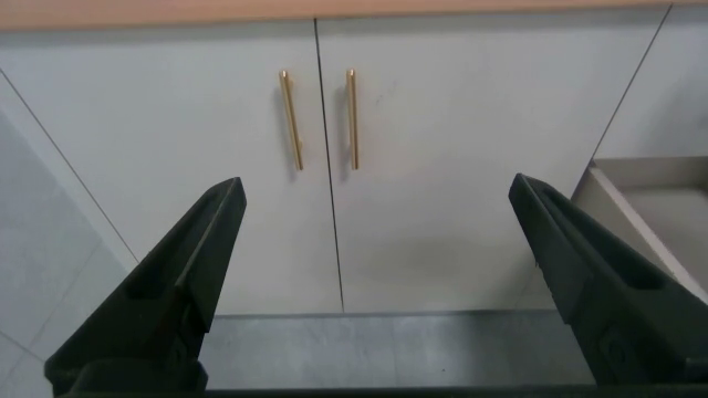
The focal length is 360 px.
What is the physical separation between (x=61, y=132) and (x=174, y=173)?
149mm

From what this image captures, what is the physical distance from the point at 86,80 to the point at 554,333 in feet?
3.406

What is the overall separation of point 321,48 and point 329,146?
13.7 cm

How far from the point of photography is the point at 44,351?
0.529m

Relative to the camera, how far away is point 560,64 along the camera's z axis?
427 mm

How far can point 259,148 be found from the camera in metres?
0.506

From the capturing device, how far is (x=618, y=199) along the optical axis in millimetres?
532

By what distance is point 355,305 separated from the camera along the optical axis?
0.795 m

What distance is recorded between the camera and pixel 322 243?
2.142 ft

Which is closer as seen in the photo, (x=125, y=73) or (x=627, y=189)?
(x=125, y=73)

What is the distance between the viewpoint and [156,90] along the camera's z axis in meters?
0.443

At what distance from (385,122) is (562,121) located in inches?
9.51

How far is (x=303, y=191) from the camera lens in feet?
1.853

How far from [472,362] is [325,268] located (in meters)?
0.432

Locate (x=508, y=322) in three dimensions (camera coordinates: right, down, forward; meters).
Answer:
(0.395, 0.299, 0.892)

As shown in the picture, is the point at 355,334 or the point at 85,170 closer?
the point at 85,170

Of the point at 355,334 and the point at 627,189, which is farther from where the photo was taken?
the point at 355,334

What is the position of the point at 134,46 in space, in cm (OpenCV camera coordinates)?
(-24.3, -17.6, 40.4)

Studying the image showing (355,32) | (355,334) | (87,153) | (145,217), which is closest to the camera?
(355,32)

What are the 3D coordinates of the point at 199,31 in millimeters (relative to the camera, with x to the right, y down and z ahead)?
(-165, -188, 393)

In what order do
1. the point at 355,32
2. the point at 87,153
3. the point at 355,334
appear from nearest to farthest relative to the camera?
the point at 355,32 < the point at 87,153 < the point at 355,334

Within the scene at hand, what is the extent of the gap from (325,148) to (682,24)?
17.31 inches

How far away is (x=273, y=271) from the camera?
70.5cm
